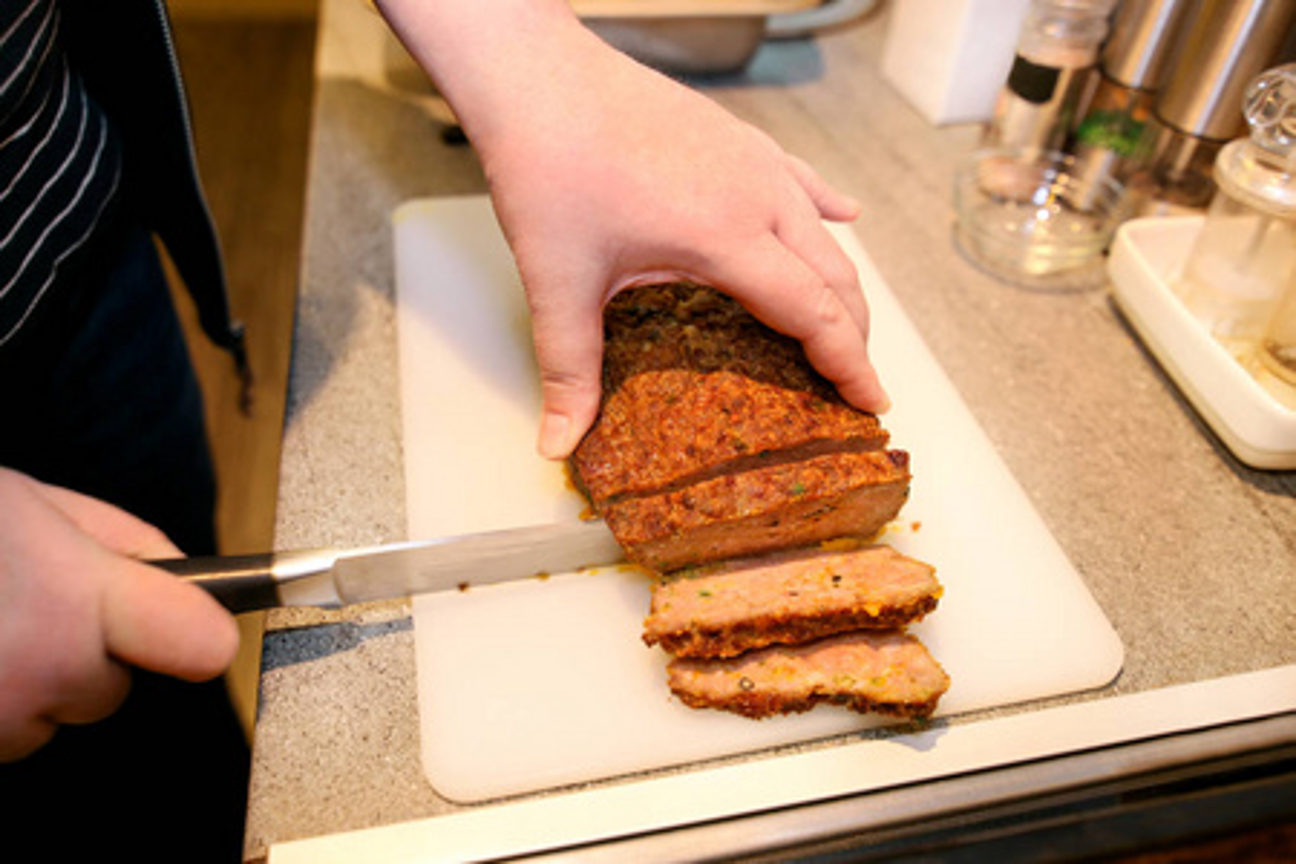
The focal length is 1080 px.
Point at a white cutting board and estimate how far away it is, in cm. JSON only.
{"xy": [586, 626], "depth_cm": 45.5}
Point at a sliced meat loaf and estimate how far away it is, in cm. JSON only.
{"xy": [704, 398], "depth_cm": 46.2}
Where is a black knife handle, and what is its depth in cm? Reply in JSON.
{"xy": [231, 580], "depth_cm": 40.8}
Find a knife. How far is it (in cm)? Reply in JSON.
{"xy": [398, 568], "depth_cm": 44.0}
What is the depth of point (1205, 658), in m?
0.45
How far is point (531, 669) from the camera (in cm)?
44.1
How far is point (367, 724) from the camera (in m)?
0.42
